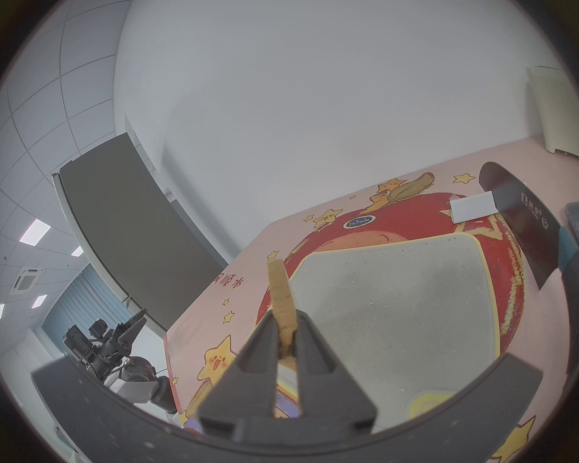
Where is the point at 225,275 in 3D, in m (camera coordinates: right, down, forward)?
(-0.206, 0.141, 0.478)

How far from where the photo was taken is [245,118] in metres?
0.439

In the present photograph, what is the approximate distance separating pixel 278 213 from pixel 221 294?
375 millimetres

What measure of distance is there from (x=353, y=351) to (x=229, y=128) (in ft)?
2.187

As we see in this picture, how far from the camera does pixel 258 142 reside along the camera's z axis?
1.574 ft

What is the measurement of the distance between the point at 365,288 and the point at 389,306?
37 mm

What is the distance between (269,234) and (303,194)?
7.31 inches

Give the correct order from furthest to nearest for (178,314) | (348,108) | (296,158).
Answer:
(178,314) > (296,158) > (348,108)

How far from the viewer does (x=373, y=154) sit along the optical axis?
1.119 feet

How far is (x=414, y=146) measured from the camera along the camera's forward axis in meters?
0.276

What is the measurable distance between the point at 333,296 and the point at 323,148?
1.227 ft

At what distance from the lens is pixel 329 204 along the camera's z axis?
45.7cm

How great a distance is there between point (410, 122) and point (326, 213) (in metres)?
0.298

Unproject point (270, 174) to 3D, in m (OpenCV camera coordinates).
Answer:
(-0.067, -0.202, 0.537)

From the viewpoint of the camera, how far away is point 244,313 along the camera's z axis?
256 millimetres

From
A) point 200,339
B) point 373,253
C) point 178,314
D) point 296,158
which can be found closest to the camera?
point 373,253

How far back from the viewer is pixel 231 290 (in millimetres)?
365

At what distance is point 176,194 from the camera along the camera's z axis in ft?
3.485

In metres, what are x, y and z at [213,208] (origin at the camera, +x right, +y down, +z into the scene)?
(-0.444, -0.138, 0.875)

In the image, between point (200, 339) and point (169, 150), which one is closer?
point (200, 339)

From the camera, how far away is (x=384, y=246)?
0.634 feet

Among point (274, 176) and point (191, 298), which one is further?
point (191, 298)
